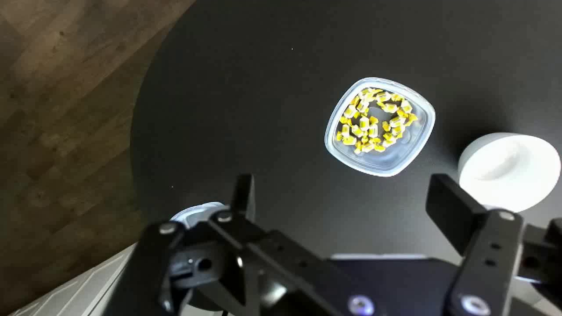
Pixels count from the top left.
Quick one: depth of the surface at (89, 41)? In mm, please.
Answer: 1451 millimeters
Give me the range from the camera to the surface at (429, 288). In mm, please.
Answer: 85 millimeters
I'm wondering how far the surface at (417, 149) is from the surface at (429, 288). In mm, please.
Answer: 559 millimeters
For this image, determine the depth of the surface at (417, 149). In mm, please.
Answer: 599 millimeters
